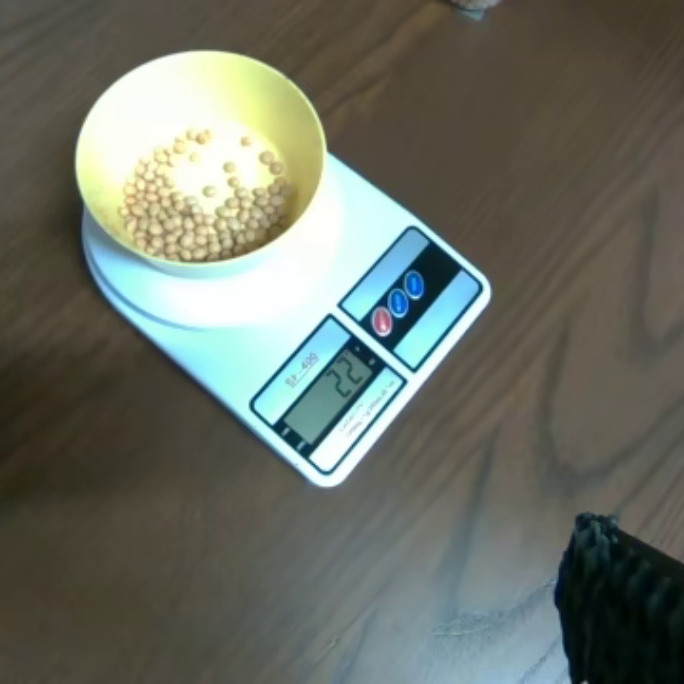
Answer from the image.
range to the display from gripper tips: 23 centimetres
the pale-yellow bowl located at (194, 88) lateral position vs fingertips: left: 4 centimetres
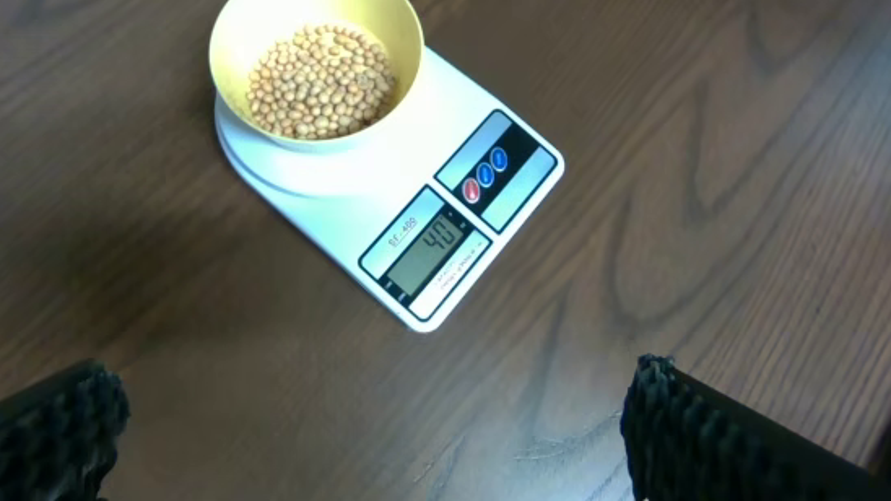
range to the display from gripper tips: 23 centimetres
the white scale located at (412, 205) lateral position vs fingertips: right: 2 centimetres
